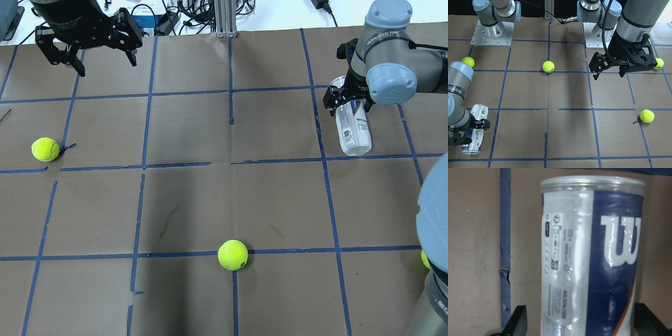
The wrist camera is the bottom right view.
Operator: Compute the distance between the fingertips and the tube at <596, 267>. Give it in centimetres. Just the number.
Robot: 6.9
